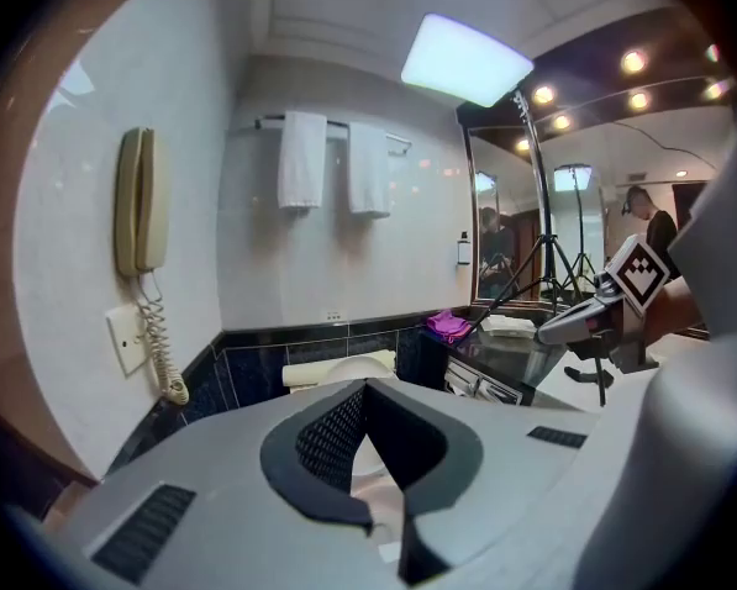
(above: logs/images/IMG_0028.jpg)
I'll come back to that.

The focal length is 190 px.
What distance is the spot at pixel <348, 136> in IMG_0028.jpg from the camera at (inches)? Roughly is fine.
21 in
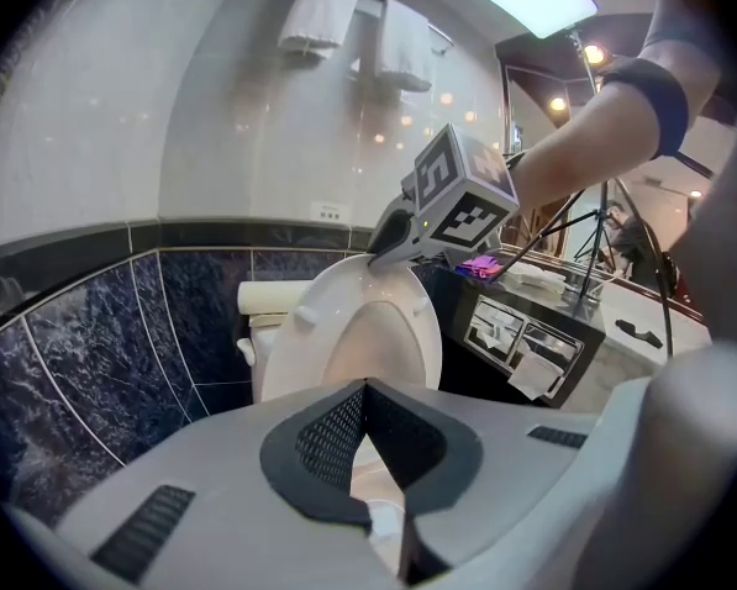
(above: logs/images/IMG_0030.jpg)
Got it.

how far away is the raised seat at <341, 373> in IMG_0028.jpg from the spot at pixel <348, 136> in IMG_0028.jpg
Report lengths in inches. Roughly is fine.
31 in
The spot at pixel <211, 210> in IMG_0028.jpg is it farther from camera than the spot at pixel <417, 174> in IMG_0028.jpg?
no
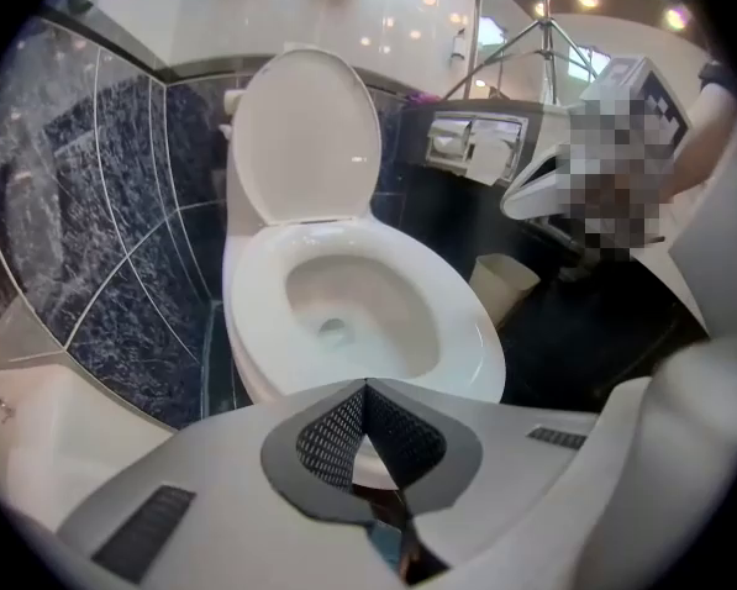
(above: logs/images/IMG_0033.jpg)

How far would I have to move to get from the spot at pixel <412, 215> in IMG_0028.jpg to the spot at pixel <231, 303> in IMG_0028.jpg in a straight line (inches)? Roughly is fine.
31 in
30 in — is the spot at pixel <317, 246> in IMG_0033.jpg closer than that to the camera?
yes
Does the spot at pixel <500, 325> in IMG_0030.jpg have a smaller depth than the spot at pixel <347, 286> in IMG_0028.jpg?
yes
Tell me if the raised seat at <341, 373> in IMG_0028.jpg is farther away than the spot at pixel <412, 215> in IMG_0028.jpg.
no
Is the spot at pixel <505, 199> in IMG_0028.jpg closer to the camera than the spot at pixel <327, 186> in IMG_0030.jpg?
no
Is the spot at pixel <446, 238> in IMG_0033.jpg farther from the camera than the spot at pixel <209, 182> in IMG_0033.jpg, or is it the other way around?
the spot at pixel <446, 238> in IMG_0033.jpg
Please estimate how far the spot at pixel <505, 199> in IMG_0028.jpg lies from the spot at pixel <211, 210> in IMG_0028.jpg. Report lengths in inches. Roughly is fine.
58 in
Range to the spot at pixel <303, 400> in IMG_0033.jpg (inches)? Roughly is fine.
3 in
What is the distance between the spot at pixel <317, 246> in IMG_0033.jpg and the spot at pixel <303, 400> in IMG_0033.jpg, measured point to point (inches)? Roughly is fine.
13 in
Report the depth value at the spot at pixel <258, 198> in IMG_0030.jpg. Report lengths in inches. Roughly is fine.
13 in
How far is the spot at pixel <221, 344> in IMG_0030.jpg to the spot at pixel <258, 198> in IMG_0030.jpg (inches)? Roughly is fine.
15 in
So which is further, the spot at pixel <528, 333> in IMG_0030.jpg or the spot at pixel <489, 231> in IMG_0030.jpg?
the spot at pixel <528, 333> in IMG_0030.jpg
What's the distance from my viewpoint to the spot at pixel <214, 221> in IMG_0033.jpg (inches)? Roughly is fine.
20 in
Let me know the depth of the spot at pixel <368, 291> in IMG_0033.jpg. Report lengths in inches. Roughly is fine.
18 in
